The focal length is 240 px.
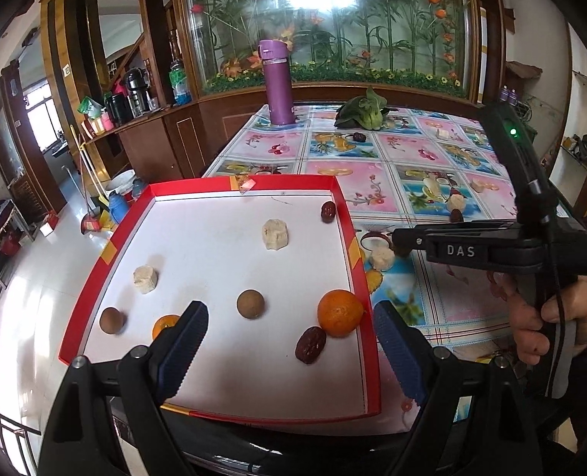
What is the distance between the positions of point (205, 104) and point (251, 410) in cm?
154.0

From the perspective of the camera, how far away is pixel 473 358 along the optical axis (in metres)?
0.134

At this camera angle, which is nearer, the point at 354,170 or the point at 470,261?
the point at 470,261

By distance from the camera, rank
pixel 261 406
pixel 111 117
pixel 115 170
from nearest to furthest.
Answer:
1. pixel 261 406
2. pixel 111 117
3. pixel 115 170

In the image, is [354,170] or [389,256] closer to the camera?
[389,256]

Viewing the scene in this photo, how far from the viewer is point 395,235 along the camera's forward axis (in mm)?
207

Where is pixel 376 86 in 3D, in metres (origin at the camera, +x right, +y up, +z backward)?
(0.475, 0.866, -1.088)

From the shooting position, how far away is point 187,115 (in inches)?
48.11

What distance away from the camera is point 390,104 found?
3.778 ft

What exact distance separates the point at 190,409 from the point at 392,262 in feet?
0.695

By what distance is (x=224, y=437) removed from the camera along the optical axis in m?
0.113

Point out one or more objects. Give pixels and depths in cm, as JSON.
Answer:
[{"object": "red tray", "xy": [348, 234], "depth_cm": 22.4}]

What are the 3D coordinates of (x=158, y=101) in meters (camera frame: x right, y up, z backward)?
(-0.900, 0.924, -1.201)

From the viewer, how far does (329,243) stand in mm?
237

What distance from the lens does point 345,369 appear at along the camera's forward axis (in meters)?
0.147

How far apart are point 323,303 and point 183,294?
126 mm

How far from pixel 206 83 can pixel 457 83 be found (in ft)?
5.337

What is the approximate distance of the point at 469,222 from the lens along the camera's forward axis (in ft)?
0.574
